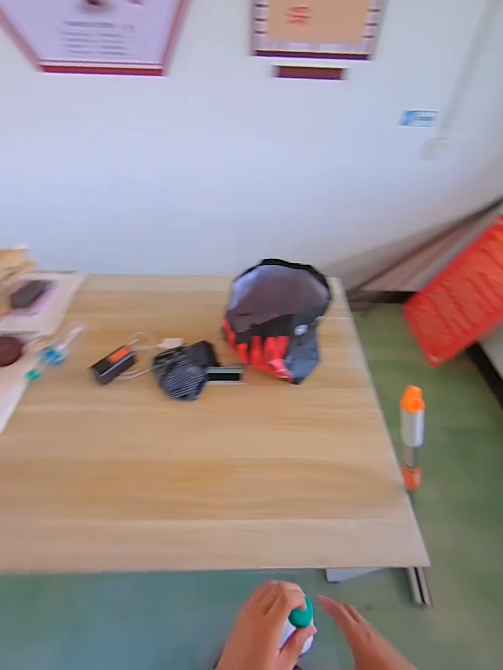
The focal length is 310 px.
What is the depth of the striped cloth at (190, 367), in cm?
97.0
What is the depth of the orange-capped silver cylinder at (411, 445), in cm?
60.1
